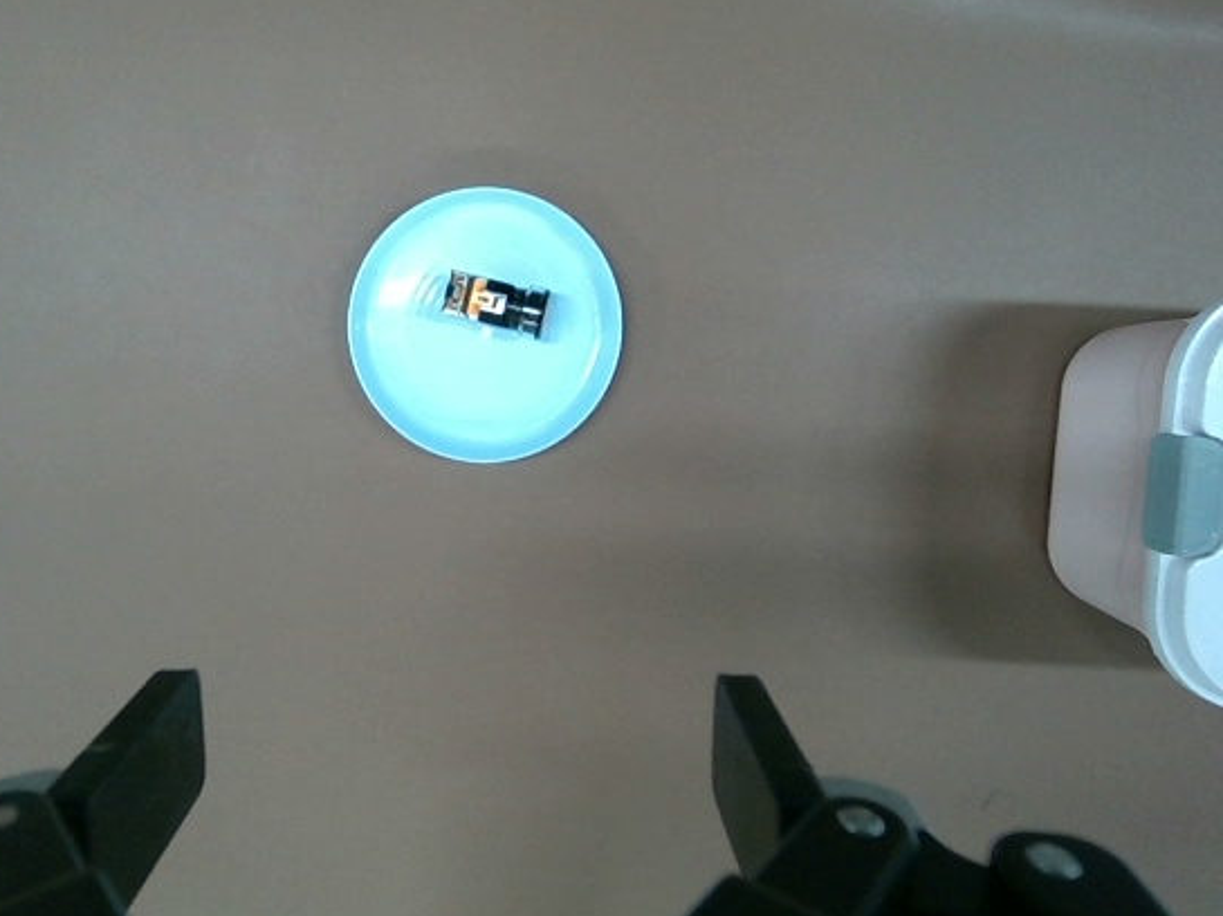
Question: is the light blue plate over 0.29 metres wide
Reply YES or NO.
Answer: NO

